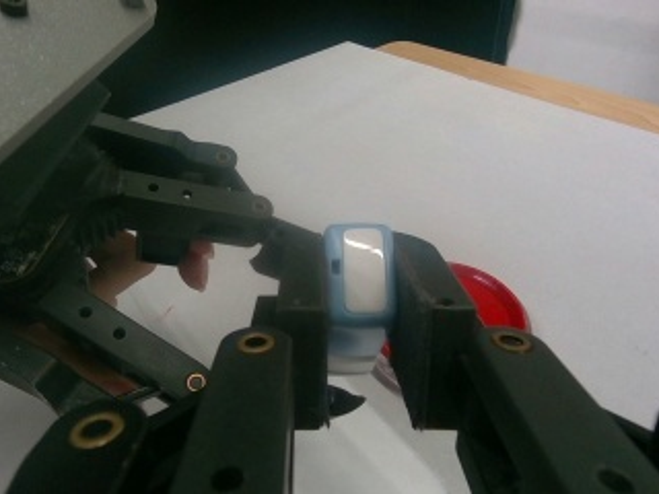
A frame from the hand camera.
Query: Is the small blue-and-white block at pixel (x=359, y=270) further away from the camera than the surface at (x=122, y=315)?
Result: no
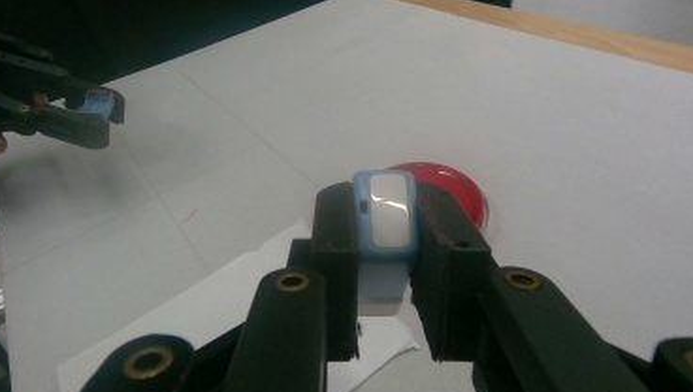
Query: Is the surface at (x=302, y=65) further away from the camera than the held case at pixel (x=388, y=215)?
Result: yes
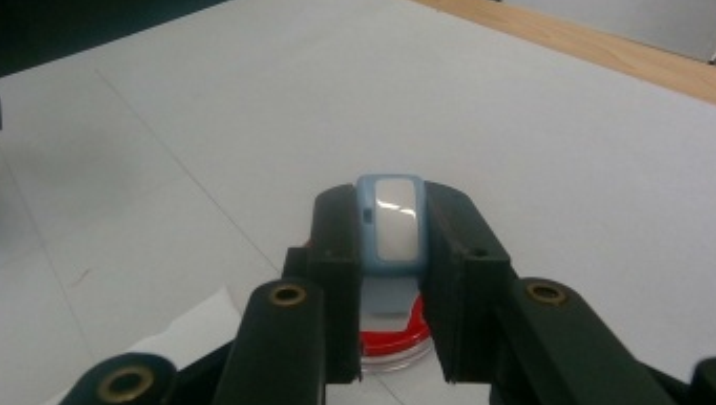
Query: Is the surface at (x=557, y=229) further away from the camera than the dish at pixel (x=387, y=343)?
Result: yes
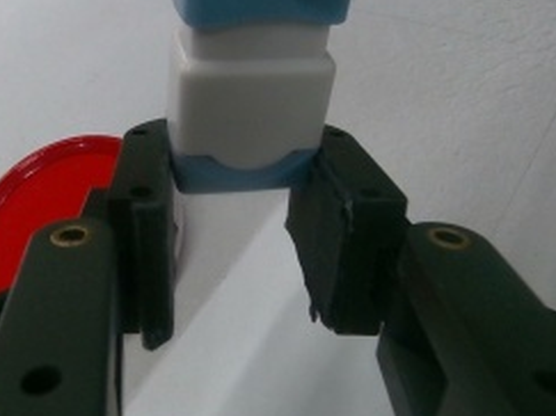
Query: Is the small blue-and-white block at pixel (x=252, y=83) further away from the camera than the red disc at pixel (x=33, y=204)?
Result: no
